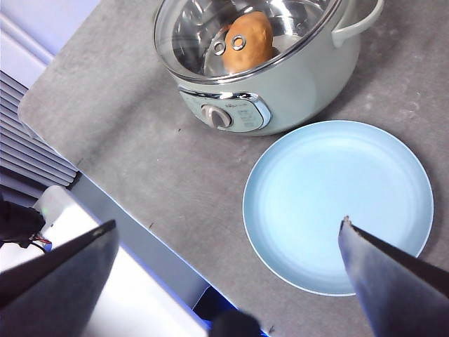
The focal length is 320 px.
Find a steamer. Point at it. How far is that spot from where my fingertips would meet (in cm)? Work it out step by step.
Where the fingertips would meet: pixel (229, 228), depth ≈ 13.4 cm
Steamer: pixel (267, 85), depth ≈ 33.8 cm
Forward = object depth − fingertip depth = 33.8 − 13.4 = 20.4 cm
Right of the fingertips ≈ 4.0 cm
Down from the fingertips ≈ -11.4 cm
Straight-line distance = √(forward² + right² + down²) = √(20.4² + 4.0² + (-11.4)²) = 23.7 cm
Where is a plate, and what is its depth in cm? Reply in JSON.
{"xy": [337, 203], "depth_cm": 36.6}
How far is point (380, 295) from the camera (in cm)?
10.4
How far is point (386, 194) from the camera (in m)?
0.349
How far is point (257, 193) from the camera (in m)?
0.403
